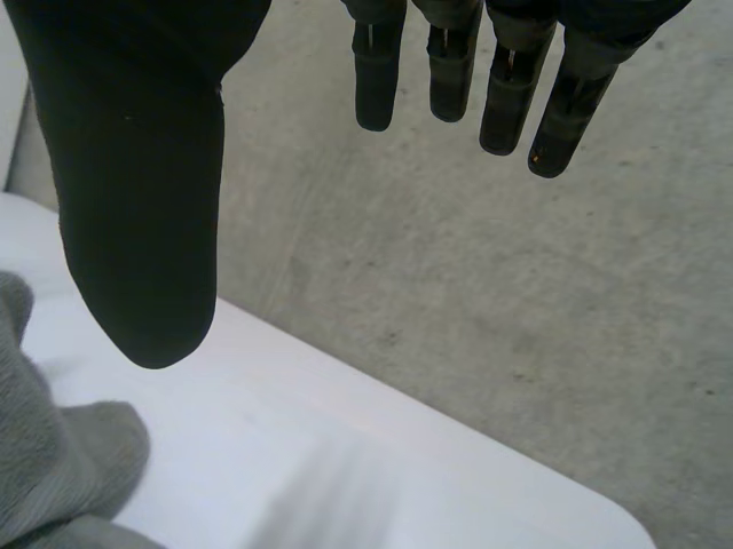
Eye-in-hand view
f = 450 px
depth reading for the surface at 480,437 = 688 millimetres
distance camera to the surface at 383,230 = 700 millimetres
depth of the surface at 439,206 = 674 millimetres
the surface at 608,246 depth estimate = 626 millimetres
